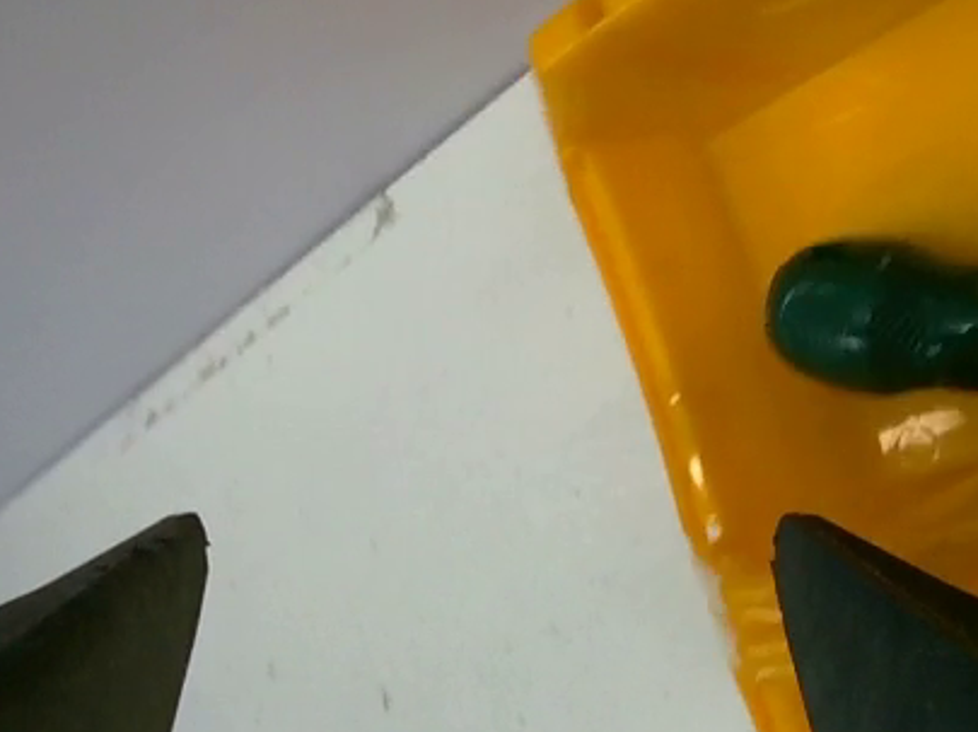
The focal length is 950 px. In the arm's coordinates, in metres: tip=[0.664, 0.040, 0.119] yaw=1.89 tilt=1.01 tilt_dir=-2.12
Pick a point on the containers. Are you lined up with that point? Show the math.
Containers: at (679, 361)
Going straight down, the gripper lands at: (838, 433)
Gap right in the picture ≈ -0.022 m
Gap up in the picture ≈ 0.019 m
Picture right, in the arm's axes = (cos(yaw), sin(yaw)) = (cos(1.89), sin(1.89)) = (-0.314, 0.949)
Picture up, in the arm's axes = (-sin(yaw), cos(yaw)) = (-0.949, -0.314)
Move = gap right × picture right + gap up × picture up = -0.022 × (-0.314, 0.949) + 0.019 × (-0.949, -0.314) = (-0.011, -0.027) m
Goal = tip + move = (0.664, 0.040) + (-0.011, -0.027) = (0.653, 0.013) m
Length of the move = √((-0.011)² + (-0.027)²) = 0.029 m
Lined up (within 0.02 m)? 0.029 ≥ 0.02, so no
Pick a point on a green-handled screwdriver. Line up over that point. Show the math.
Green-handled screwdriver: at (923, 322)
Going straight down, the gripper lands at: (838, 433)
Gap right in the picture ≈ 0.030 m
Gap up in the picture ≈ 0.030 m
Picture right, in the arm's axes = (cos(yaw), sin(yaw)) = (cos(1.89), sin(1.89)) = (-0.314, 0.949)
Picture up, in the arm's axes = (-sin(yaw), cos(yaw)) = (-0.949, -0.314)
Move = gap right × picture right + gap up × picture up = 0.030 × (-0.314, 0.949) + 0.030 × (-0.949, -0.314) = (-0.038, 0.019) m
Goal = tip + move = (0.664, 0.040) + (-0.038, 0.019) = (0.626, 0.059) m
Length of the move = √((-0.038)² + 0.019²) = 0.042 m
Lined up to begin with (within 0.02 m)? 0.042 ≥ 0.02, so no
